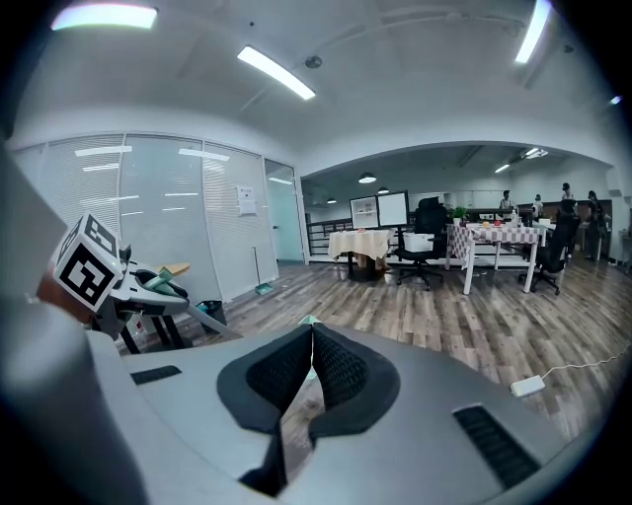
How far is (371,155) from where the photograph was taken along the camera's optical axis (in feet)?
7.847

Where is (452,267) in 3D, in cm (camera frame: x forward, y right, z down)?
(199.3, 237.0, 29.6)

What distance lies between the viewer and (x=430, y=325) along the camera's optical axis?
99.4 cm

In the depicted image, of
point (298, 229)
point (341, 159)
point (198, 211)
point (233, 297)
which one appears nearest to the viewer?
point (198, 211)

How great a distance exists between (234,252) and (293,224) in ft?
5.405

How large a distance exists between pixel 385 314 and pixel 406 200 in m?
1.351

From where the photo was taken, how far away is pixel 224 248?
6.478ft

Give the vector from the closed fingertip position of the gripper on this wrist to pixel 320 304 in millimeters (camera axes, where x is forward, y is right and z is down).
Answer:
(1574, 81, 577)

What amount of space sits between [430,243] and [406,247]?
12.58 inches

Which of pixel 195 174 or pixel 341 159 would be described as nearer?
pixel 195 174

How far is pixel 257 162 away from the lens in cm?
237.1

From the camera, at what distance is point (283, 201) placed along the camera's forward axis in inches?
132.35

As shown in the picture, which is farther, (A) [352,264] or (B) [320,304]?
(A) [352,264]

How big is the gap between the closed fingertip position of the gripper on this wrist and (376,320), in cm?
141.6

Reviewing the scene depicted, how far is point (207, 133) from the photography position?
62.83 inches

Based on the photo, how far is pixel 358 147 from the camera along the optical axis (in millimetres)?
2470

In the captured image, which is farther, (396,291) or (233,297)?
(233,297)

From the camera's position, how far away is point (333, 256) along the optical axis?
2136mm

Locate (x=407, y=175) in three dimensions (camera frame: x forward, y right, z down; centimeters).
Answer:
(402.3, 299.3, -242.8)

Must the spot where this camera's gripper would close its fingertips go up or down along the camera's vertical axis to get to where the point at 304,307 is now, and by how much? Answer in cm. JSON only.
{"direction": "down", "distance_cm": 60.6}

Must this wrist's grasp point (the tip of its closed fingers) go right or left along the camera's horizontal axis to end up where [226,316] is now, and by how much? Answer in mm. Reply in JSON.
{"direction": "left", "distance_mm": 1049}

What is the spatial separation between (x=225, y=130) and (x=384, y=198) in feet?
8.831

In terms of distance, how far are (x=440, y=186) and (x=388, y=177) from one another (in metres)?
1.708

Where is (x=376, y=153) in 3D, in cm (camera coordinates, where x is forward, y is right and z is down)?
(232.3, 114.6, -178.1)

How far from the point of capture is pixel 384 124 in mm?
2085

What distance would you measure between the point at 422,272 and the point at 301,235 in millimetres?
2518

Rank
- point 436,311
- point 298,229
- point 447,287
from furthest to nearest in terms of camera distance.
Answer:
1. point 298,229
2. point 447,287
3. point 436,311
